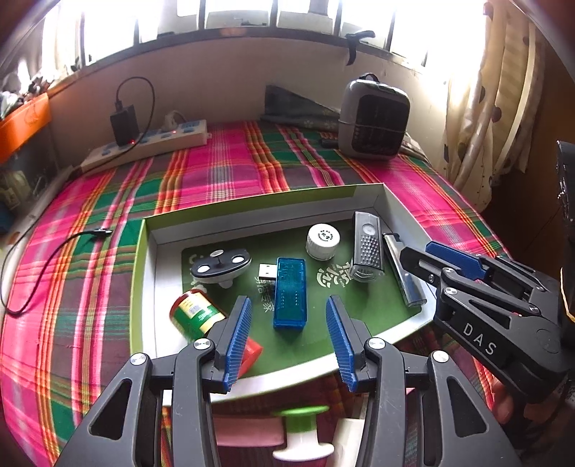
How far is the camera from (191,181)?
252 mm

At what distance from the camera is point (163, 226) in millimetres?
172

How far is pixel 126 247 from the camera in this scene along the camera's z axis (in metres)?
0.18

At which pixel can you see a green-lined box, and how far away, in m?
(151,286), 0.149 m

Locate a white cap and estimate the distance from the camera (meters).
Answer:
(321, 239), 0.179 meters

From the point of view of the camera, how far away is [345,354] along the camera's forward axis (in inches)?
3.00

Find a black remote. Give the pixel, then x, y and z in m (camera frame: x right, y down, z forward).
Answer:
(367, 248), at (0.065, 0.004, 0.172)

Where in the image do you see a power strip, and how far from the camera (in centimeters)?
(144,147), 28.9 centimeters

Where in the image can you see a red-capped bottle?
(198, 315)

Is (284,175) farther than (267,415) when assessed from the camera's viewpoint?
Yes

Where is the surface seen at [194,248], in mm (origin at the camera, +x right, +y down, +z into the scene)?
(-82, 4, 185)

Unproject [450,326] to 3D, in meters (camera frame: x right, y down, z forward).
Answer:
(0.077, 0.039, 0.078)

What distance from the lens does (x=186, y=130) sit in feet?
1.03

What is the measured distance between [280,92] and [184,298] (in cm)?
41.7

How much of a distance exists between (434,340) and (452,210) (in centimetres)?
23.1

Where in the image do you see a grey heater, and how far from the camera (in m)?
(374, 118), 0.274 m

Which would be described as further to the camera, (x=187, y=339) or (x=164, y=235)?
(x=164, y=235)

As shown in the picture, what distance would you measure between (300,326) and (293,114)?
0.41m

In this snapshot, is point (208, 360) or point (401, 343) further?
point (401, 343)

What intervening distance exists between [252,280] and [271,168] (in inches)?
6.55

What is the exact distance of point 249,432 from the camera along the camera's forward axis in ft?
0.28

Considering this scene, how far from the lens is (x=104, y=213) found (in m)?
0.21

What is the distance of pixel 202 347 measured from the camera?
75 mm
